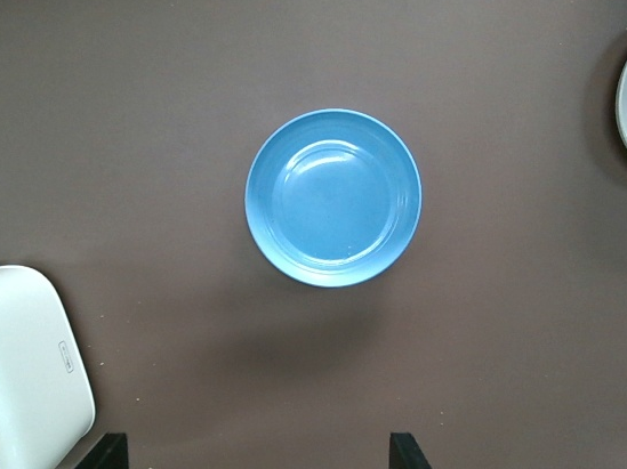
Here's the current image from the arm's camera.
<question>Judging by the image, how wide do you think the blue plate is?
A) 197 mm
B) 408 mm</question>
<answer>A) 197 mm</answer>
